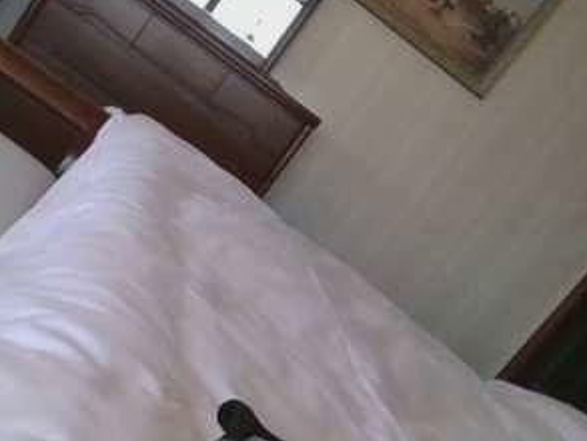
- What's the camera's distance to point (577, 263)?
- Approximately 3.92m.
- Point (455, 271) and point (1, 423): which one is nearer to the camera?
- Point (1, 423).
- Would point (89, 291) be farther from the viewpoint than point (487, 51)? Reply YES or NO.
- NO.
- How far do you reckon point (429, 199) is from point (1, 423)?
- Approximately 3.52m.
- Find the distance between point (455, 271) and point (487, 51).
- Approximately 1.00m.
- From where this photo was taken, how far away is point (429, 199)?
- Approximately 3.76m.
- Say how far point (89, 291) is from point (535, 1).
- Approximately 3.47m.
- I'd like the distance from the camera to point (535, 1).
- Approximately 3.64m.
